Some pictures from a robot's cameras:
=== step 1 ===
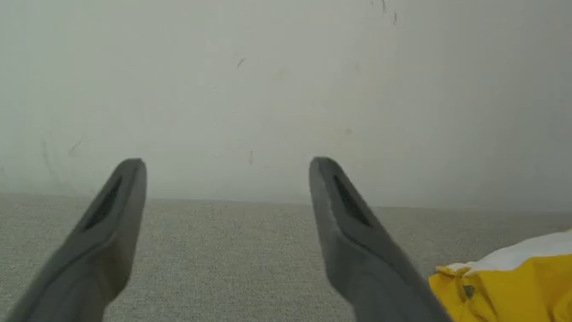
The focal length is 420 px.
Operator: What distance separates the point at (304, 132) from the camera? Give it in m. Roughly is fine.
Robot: 0.56 metres
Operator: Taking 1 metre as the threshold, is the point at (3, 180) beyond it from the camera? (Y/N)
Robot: N
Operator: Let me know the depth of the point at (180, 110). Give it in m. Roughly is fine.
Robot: 0.51 metres
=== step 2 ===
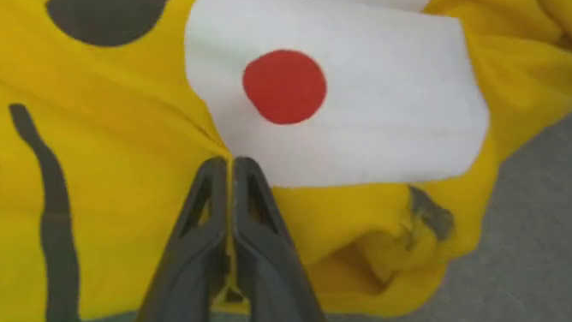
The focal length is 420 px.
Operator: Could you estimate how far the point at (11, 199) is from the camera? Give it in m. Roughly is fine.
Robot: 0.10 metres
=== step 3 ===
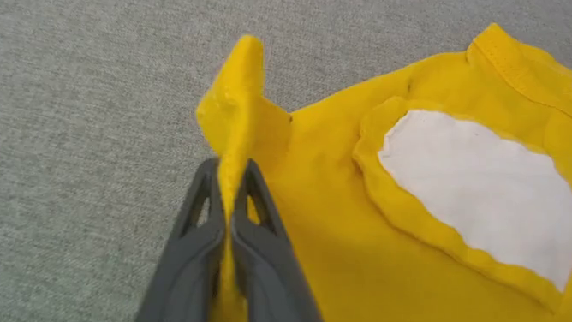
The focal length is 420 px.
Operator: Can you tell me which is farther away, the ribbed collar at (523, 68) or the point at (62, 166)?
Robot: the ribbed collar at (523, 68)
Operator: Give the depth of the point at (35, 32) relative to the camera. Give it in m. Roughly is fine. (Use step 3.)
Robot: 0.15 metres
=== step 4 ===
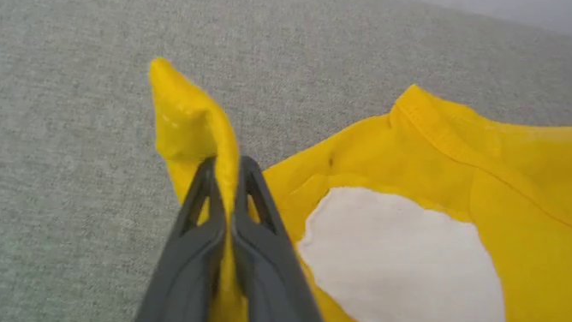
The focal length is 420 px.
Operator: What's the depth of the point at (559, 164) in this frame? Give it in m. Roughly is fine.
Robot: 0.21 metres
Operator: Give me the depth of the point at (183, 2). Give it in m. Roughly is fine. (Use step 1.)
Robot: 0.46 metres
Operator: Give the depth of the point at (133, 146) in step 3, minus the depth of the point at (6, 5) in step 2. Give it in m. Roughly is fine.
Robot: 0.03 metres
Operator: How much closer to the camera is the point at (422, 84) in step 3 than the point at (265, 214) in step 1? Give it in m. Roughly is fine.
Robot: 0.25 metres
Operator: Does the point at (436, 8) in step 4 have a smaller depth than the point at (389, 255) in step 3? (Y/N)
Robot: N
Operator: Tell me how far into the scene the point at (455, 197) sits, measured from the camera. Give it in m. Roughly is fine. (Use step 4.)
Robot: 0.19 metres
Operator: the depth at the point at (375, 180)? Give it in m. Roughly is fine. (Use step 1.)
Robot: 0.61 metres
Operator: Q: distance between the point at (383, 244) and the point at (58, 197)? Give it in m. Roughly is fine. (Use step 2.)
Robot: 0.08 metres
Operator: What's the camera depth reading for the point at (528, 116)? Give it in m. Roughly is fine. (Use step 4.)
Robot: 0.24 metres
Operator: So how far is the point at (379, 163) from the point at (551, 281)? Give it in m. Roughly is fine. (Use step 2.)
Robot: 0.08 metres
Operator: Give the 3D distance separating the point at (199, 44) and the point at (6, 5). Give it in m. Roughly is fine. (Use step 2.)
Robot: 0.06 metres
